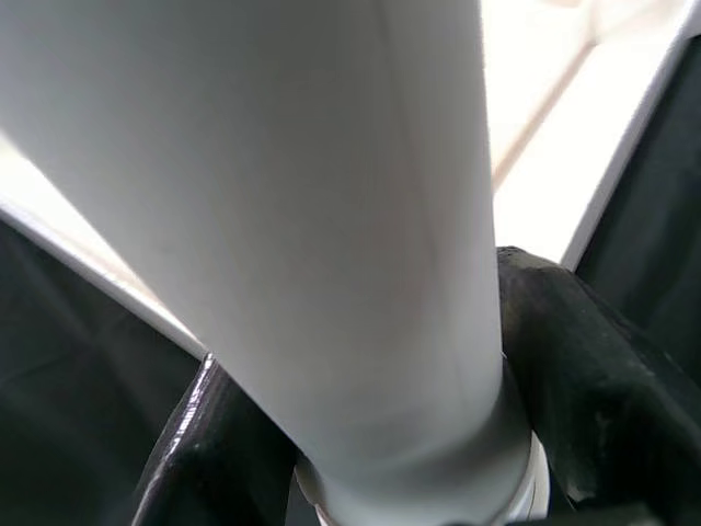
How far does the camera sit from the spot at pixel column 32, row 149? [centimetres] Approx. 4.4 centimetres
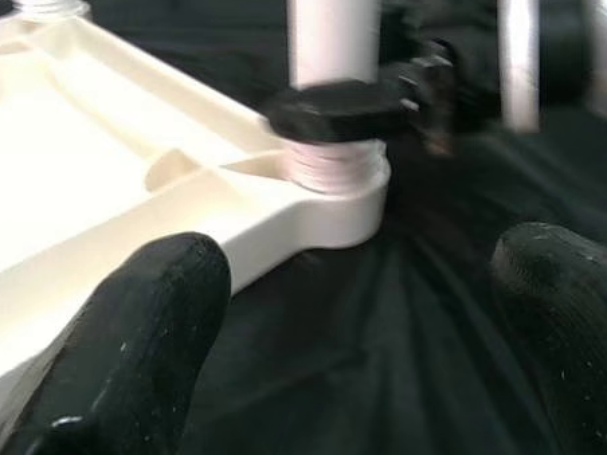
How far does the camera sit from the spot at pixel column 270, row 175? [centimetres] Approx. 24.7 centimetres
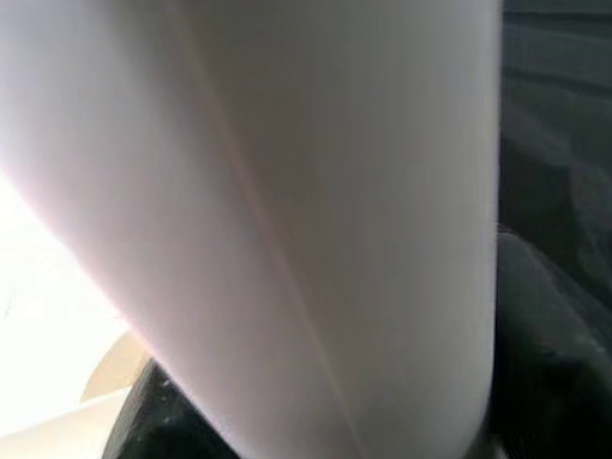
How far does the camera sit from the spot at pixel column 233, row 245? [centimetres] Approx. 5.0 centimetres
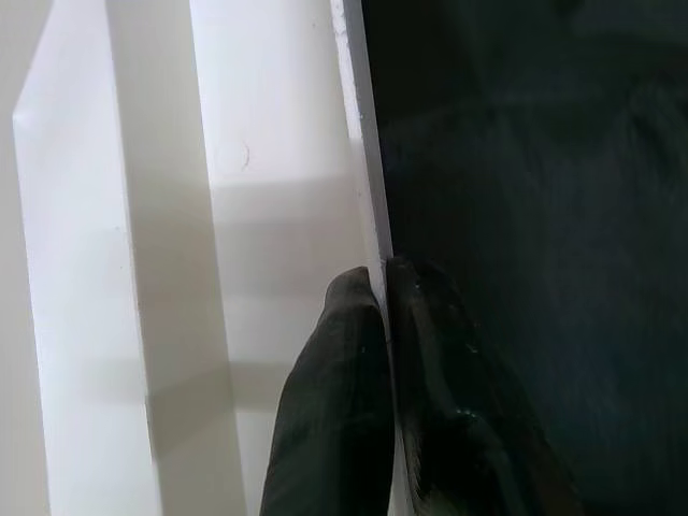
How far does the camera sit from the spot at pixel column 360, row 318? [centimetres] Approx. 7.0 centimetres
